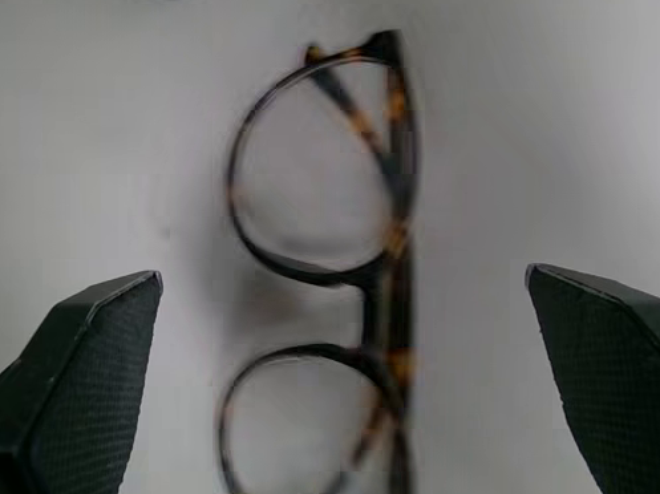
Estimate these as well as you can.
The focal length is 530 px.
the spot at pixel (347, 114) distance to camera	13.6cm
the spot at pixel (369, 283) distance to camera	13.6cm
estimated depth of the spot at pixel (379, 458)	13.2cm
point-to-point distance the spot at pixel (284, 57)–the spot at pixel (178, 238)	5.4cm
the spot at pixel (178, 238) z distance from camera	13.1cm
the spot at pixel (395, 32) range from camera	13.8cm
the spot at pixel (255, 112) depth	13.4cm
